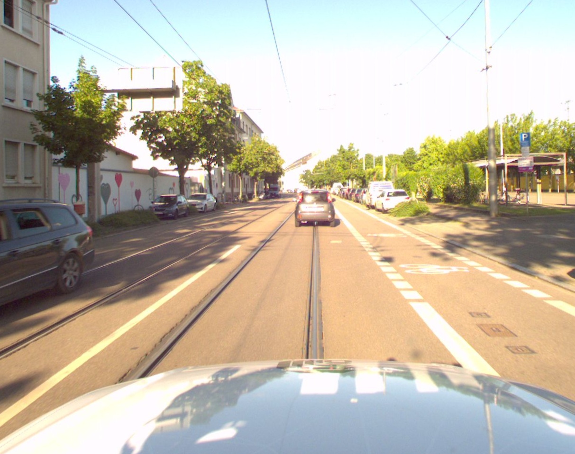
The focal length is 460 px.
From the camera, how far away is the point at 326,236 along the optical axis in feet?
47.7

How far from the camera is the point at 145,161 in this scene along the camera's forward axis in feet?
188

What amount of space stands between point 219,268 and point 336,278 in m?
2.46

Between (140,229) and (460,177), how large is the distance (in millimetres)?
17534

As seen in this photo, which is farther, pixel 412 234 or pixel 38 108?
pixel 38 108

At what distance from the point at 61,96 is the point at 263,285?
563 inches

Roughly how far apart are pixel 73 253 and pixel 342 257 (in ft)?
17.7

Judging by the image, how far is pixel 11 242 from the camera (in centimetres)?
599

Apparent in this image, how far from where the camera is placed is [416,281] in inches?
296

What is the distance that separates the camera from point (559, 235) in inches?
492

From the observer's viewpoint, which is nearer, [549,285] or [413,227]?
[549,285]

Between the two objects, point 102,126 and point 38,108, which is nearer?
point 102,126

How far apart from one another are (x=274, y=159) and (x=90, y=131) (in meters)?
54.9

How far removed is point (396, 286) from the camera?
7155 millimetres

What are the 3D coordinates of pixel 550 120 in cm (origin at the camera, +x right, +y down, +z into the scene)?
(3001, -1203, 5016)

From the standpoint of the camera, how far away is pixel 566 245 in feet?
34.8

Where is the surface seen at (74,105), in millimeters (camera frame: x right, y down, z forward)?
(-8534, -4827, 18500)

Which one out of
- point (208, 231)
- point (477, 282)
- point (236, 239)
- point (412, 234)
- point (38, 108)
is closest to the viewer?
point (477, 282)

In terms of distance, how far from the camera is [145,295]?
7020 mm

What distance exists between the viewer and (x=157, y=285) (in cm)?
776

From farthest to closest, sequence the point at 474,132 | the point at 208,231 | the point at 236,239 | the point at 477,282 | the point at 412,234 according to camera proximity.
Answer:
the point at 474,132, the point at 208,231, the point at 412,234, the point at 236,239, the point at 477,282

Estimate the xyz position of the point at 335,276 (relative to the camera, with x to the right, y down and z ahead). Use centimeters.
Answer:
(84, 82, 793)

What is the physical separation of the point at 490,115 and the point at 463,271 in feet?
42.8
